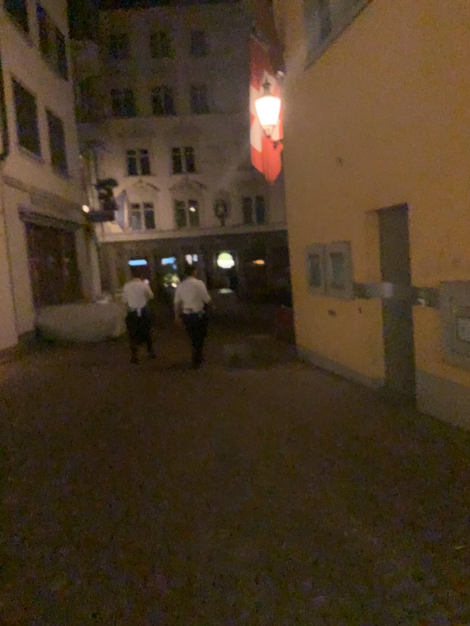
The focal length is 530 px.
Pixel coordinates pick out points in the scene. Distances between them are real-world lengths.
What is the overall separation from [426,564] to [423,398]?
7.93 ft

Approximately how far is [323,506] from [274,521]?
0.34 metres

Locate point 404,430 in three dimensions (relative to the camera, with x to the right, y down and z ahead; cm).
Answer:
(143, 105, 443)

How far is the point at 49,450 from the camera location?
4.30 m

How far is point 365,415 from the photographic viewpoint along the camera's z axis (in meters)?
4.98

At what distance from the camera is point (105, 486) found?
3.63 metres

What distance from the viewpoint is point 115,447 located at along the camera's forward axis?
434 cm

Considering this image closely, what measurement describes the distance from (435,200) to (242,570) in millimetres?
3237

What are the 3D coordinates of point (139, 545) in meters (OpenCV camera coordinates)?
(-0.51, 1.30, 2.86)

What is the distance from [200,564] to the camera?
265 cm

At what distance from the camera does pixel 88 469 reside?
12.9 ft

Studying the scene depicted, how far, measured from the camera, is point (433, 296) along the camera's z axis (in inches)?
178

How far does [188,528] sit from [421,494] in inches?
57.1

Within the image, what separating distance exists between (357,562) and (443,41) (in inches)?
153

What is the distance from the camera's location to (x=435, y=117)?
172 inches

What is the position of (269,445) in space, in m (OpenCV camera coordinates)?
(0.29, 1.16, 4.39)

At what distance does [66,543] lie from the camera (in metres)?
2.92
